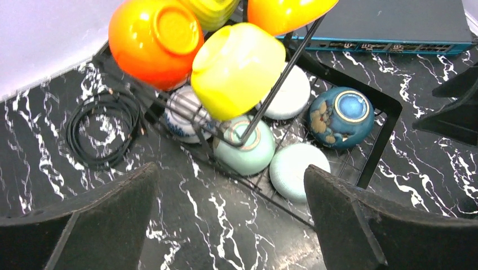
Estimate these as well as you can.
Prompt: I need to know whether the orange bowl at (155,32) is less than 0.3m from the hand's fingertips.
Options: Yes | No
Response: Yes

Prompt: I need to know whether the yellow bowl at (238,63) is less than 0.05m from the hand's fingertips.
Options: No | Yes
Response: No

